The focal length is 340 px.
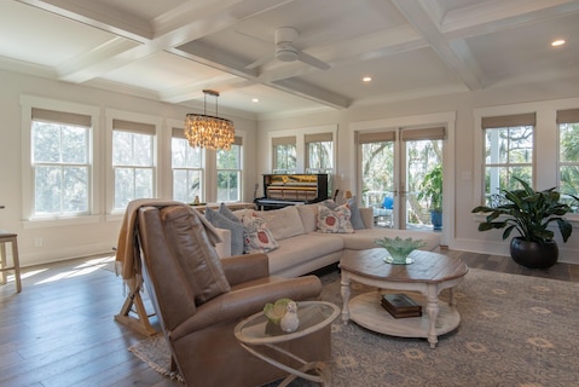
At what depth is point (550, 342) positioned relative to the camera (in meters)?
2.25

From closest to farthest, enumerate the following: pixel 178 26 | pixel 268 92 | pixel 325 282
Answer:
pixel 178 26 → pixel 325 282 → pixel 268 92

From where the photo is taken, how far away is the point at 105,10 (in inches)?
123

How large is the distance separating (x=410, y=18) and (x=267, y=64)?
84.2 inches

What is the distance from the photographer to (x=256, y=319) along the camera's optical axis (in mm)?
1622

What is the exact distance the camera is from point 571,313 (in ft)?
8.87

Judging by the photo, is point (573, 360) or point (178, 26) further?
point (178, 26)

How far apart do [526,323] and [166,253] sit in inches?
108

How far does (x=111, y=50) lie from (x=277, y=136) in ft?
13.2

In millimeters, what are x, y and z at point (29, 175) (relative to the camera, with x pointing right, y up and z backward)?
(-3515, 249, -4974)

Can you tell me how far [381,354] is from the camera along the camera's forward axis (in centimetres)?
220

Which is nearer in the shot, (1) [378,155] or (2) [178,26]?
(2) [178,26]

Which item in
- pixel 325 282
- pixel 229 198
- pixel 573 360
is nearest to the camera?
pixel 573 360

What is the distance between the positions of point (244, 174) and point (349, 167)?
2.52 m

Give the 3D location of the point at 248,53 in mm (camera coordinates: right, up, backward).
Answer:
(-485, 1716, -4151)

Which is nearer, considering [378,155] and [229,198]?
[378,155]

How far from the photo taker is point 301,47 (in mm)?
3855

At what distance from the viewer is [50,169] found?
5.20 metres

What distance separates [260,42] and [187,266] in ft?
9.58

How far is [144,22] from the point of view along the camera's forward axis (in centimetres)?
337

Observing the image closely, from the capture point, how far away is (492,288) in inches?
133

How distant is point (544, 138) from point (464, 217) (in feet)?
5.29

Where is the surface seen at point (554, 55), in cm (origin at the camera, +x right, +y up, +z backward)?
(325, 170, -378)
